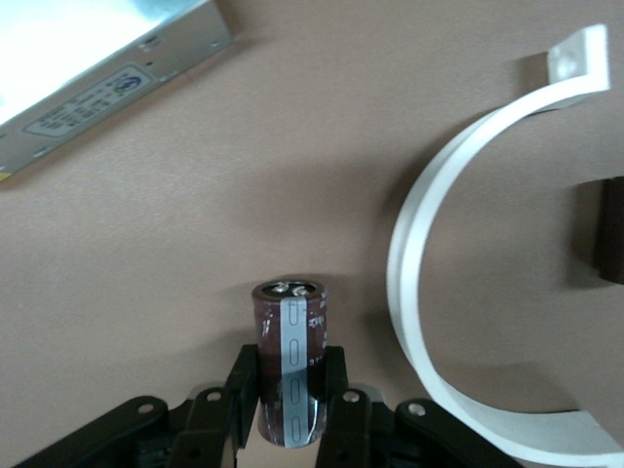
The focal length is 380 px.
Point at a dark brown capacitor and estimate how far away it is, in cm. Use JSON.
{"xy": [289, 306], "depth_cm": 13.9}
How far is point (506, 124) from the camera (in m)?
0.144
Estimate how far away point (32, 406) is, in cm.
18.0
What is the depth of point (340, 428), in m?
0.097
